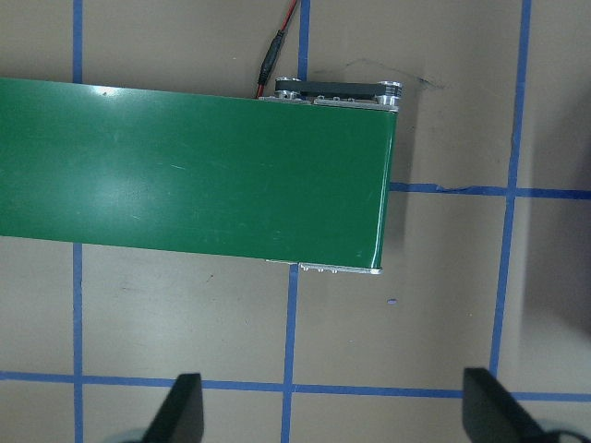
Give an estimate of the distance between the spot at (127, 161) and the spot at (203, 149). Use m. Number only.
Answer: 0.074
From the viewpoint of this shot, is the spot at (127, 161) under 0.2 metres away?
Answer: No.
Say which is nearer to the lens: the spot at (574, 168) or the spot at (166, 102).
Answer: spot at (166, 102)
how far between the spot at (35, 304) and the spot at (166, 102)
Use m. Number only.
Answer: 0.286
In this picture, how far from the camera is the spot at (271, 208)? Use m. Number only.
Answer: 0.409
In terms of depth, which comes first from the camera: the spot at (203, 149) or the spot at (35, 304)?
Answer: spot at (203, 149)
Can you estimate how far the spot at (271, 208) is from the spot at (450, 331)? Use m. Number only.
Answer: 0.259
